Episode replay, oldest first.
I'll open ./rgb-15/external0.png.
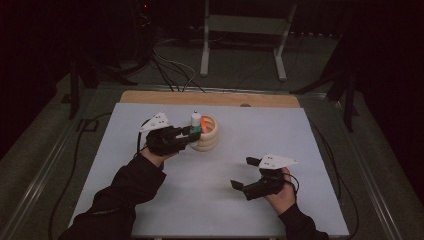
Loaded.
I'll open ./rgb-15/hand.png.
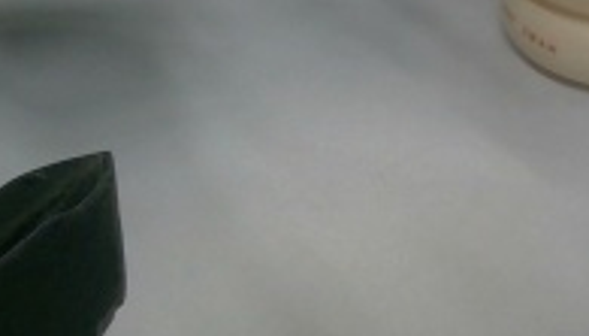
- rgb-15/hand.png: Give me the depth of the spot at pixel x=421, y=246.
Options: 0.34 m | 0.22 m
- 0.22 m
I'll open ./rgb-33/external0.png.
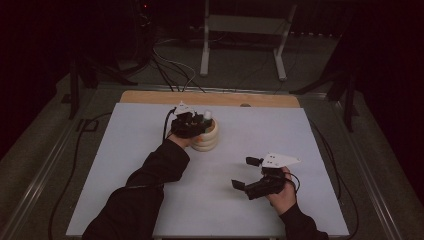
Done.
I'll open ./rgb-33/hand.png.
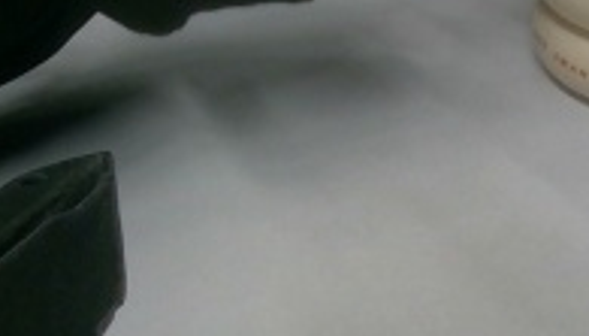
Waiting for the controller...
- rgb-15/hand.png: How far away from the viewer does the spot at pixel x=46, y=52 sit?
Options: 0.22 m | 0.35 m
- 0.35 m
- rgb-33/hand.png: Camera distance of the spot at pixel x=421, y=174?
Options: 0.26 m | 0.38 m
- 0.26 m
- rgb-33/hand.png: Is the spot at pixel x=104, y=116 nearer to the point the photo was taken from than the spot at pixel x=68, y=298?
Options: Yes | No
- No
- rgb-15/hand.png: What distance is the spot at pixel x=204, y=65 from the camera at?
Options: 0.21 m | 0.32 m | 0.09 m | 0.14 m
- 0.32 m
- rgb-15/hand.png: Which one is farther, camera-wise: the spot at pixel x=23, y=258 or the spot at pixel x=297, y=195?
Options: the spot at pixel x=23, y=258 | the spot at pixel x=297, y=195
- the spot at pixel x=297, y=195
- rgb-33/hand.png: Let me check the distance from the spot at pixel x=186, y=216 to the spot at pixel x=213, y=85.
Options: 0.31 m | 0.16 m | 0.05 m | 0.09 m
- 0.09 m
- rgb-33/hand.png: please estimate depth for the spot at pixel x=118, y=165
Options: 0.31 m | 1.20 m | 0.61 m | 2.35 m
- 0.31 m
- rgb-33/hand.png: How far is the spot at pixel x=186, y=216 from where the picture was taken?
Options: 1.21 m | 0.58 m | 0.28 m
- 0.28 m
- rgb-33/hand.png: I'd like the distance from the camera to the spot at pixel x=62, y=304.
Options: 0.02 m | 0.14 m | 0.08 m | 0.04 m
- 0.08 m
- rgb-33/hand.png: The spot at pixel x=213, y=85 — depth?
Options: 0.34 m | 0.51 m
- 0.34 m
